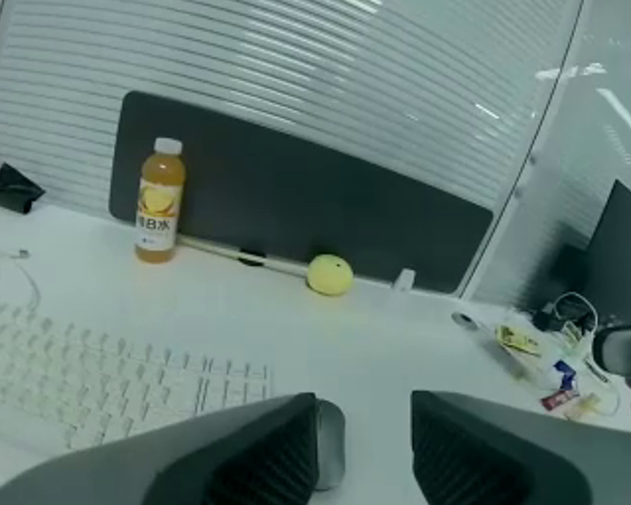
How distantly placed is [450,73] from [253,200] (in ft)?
1.400

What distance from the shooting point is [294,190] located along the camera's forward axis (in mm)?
509

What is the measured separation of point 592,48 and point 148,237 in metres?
0.995

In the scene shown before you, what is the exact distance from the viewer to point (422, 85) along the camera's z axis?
46.8 cm

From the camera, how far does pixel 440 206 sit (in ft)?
1.831

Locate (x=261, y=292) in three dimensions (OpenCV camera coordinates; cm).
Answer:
(-8.5, 6.3, 46.4)

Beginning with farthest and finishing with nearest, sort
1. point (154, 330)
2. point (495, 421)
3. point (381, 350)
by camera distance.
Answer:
point (381, 350), point (154, 330), point (495, 421)

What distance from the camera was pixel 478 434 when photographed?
5.8 centimetres

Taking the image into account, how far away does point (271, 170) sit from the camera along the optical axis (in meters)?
0.490

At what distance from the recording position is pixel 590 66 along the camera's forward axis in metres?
0.451

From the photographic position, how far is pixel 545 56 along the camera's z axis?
0.451 m

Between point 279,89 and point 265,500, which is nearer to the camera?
point 265,500

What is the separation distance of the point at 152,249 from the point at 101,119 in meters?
0.238

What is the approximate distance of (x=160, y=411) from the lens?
239mm

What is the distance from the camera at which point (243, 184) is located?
19.42 inches

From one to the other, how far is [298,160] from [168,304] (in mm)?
296

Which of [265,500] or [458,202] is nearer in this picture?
[265,500]

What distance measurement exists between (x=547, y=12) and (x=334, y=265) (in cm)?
70.7

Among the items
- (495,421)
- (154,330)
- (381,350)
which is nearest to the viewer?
(495,421)

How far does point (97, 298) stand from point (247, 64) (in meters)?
0.392

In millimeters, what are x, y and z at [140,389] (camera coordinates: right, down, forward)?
(-164, 125, 250)

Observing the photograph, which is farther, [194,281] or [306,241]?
[306,241]

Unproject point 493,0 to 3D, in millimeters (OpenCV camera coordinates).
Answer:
(324, -492, 402)
